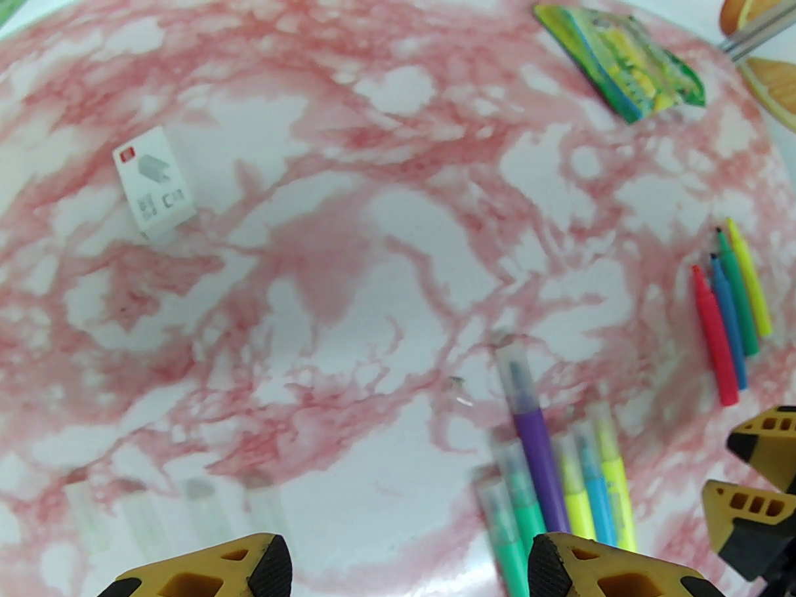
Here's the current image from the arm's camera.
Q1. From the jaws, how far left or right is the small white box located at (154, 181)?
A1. Best guess: 0.111 metres to the left.

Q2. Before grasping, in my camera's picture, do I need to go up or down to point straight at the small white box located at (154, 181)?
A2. Shift up, then it points at the small white box located at (154, 181).

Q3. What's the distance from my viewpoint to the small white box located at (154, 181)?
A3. Somewhere near 0.178 metres.

